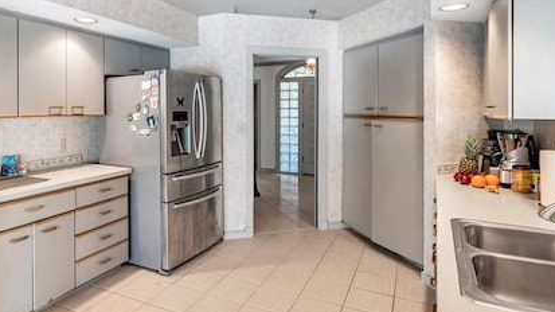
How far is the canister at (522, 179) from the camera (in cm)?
215.4
